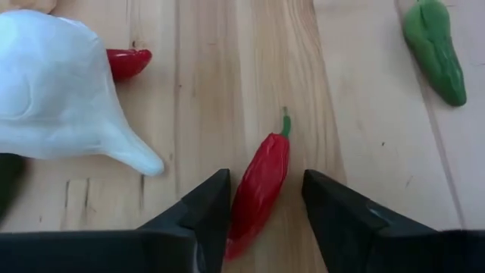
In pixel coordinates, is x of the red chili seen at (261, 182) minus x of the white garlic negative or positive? positive
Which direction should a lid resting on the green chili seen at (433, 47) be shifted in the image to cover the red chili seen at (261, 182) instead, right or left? left
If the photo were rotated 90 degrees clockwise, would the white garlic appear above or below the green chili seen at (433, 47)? above
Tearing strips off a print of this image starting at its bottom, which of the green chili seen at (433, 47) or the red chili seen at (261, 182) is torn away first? the red chili
